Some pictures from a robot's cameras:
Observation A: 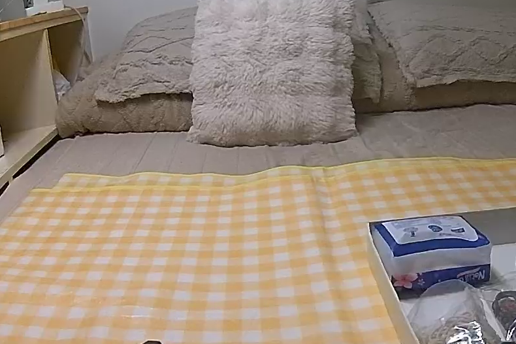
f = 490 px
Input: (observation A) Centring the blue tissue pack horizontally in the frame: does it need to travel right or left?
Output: left
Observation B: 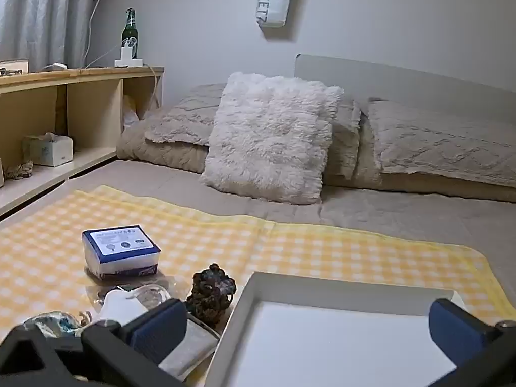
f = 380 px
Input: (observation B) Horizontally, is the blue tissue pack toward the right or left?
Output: left
